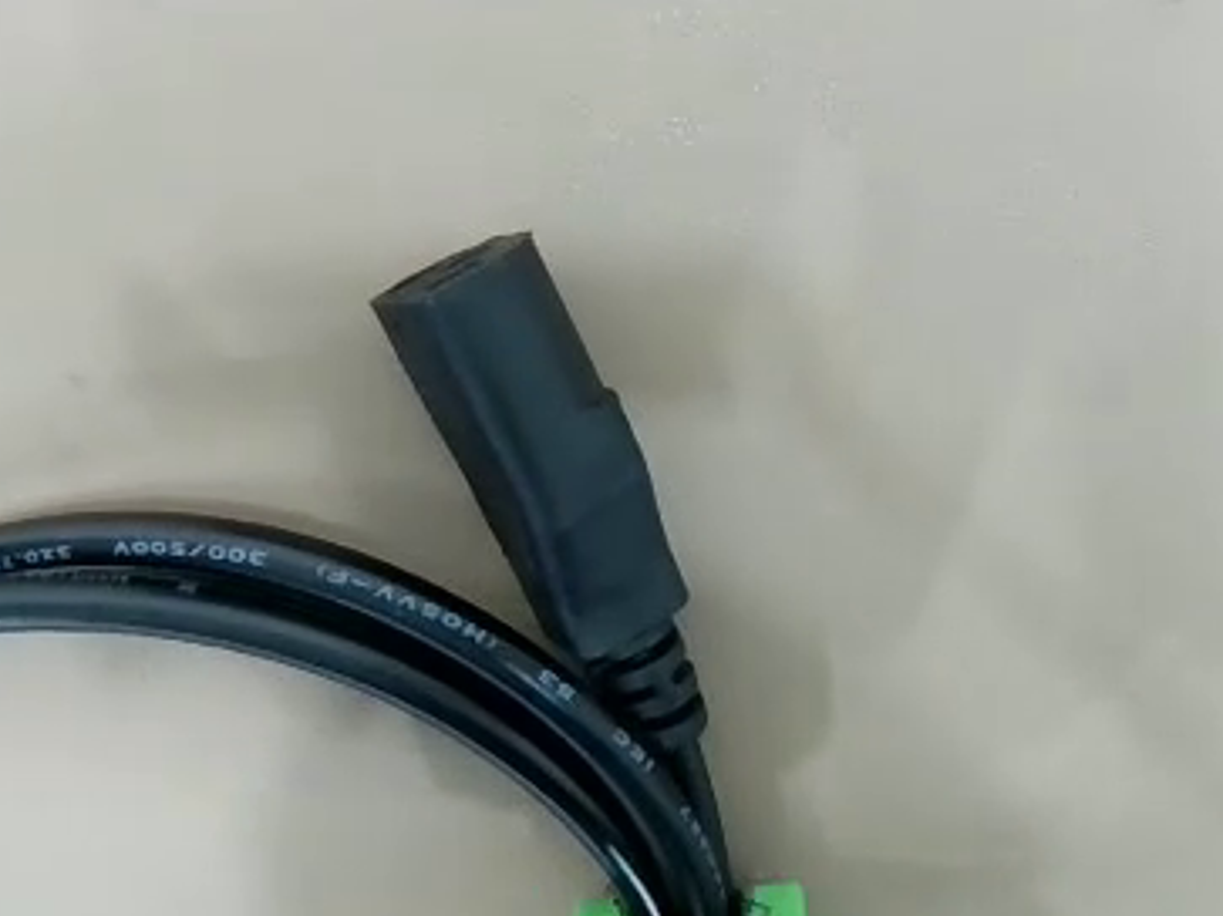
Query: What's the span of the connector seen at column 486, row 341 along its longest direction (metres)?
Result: 0.048
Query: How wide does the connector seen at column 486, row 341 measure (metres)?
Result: 0.018
